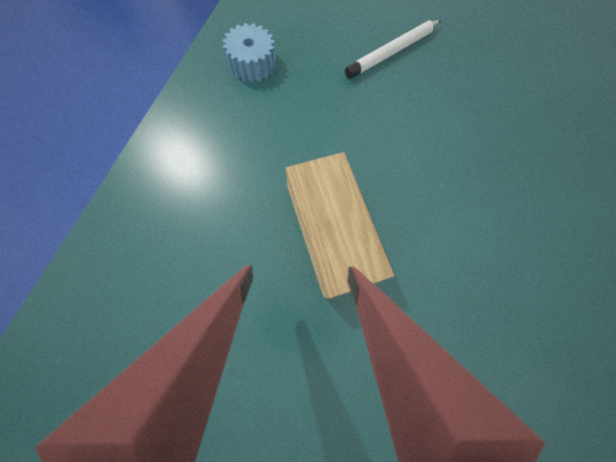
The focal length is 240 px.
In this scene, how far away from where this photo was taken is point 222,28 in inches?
9.91

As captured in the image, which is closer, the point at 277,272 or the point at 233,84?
the point at 277,272

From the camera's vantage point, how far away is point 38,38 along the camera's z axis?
1.003m

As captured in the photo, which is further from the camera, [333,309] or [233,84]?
[233,84]

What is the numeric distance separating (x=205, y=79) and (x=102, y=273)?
0.199 m

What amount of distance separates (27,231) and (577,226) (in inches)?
52.28

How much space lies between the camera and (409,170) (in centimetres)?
21.9

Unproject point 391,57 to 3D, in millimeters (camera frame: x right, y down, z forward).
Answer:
(89, -185, 252)

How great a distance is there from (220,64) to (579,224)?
37.2 centimetres

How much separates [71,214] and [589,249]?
1.234m

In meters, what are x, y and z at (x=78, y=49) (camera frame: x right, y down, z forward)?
(-0.968, -0.765, 0.998)

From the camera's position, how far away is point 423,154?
22.4 cm

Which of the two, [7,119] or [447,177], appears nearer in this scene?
[447,177]

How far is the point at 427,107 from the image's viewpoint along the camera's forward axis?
0.238m

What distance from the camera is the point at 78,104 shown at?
3.057 ft

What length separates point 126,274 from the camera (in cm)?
18.5

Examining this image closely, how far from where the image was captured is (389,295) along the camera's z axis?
19.0cm
